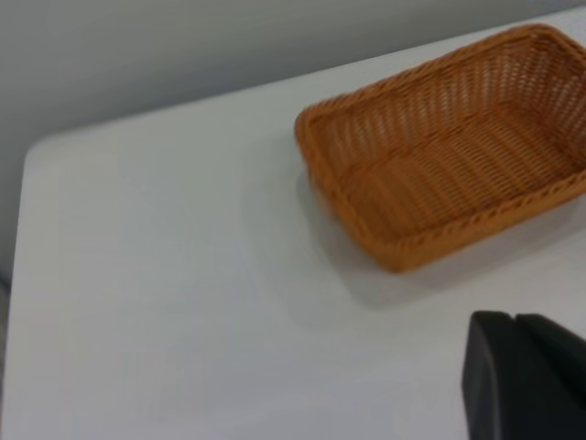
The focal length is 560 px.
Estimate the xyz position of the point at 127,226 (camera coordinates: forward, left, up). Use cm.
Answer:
(58.5, 17.8, 0.0)

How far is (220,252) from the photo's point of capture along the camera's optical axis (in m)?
0.548

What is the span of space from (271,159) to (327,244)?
123 millimetres

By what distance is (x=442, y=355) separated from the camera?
1.503 ft

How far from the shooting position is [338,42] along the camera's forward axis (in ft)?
2.346

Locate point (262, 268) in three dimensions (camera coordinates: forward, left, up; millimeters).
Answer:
(530, 35, -39)

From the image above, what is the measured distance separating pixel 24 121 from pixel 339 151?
0.415 metres

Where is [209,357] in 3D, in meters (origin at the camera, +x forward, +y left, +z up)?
(0.493, 0.079, -0.114)

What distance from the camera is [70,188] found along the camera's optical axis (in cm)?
62.7

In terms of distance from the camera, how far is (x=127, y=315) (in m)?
0.529

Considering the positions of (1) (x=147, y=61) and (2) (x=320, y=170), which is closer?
(2) (x=320, y=170)

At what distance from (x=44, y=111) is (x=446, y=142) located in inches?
19.37

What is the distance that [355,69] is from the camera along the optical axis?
0.646 metres

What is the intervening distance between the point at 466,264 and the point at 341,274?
0.362ft

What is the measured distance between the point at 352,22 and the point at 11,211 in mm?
541

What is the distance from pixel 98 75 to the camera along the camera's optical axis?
0.689 meters

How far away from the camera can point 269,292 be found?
515mm

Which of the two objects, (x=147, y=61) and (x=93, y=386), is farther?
(x=147, y=61)

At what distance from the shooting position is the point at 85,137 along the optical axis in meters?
0.663

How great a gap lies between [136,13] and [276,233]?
1.030 feet
